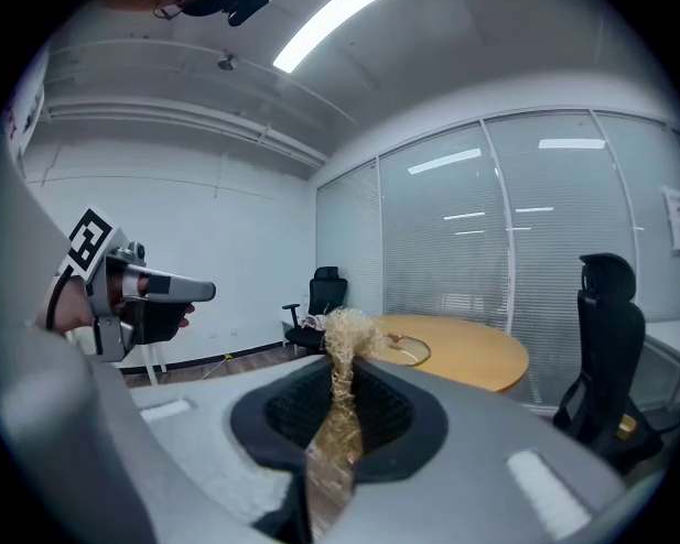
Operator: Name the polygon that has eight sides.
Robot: An octagon.
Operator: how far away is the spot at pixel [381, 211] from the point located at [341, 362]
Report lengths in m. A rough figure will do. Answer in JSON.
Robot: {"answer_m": 1.7}
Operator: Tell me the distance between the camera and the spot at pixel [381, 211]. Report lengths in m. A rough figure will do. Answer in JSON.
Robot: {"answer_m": 1.6}
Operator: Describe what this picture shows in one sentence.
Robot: A wide-angle view of an office-like room with a wooden table, black chairs and glass partitions, with a tangle of golden strands at a gripper in front and a hand holding another grey device on the left.
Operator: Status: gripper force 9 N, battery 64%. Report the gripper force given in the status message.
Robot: The gripper force is 9 N.
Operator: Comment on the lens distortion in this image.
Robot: Strong fisheye distortion with dark corners.
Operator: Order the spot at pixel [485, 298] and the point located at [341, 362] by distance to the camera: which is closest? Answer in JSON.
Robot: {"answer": "point located at [341, 362]"}
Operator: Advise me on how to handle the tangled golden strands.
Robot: Grip gently and avoid snagging them.
